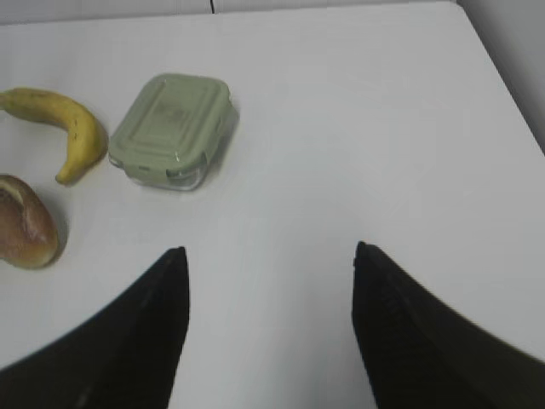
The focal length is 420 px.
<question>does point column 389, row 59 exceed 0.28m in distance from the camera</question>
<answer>yep</answer>
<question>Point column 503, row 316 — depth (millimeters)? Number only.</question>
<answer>348</answer>
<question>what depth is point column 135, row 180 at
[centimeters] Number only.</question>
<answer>42.2</answer>
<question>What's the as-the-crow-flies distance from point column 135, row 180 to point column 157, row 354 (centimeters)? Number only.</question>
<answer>35.3</answer>
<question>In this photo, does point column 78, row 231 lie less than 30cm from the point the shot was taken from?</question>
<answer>nope</answer>
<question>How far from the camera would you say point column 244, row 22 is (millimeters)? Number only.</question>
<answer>628</answer>
